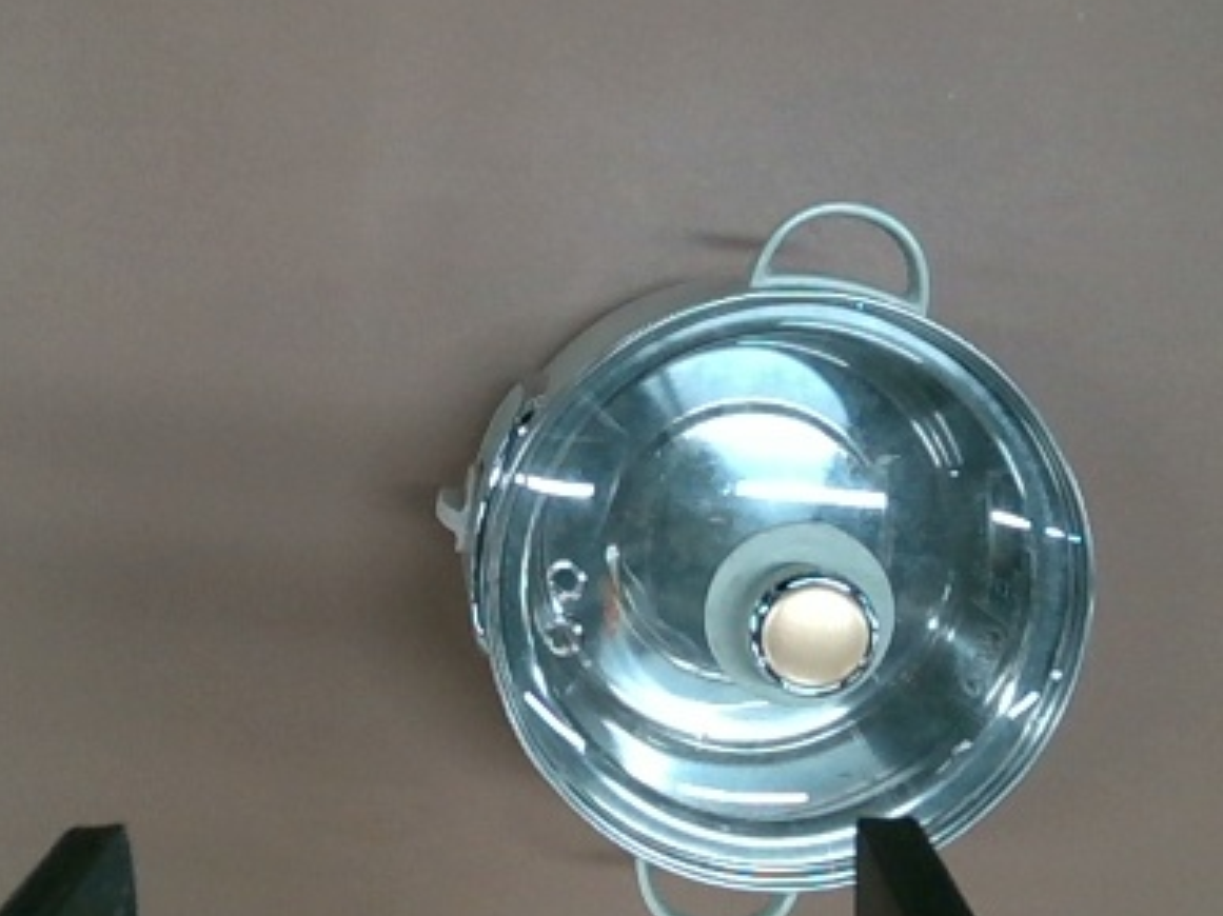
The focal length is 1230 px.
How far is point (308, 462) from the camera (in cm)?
60.5
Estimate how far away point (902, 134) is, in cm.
59.6
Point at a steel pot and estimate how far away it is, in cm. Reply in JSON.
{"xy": [677, 503], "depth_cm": 55.9}
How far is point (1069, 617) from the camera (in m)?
0.488
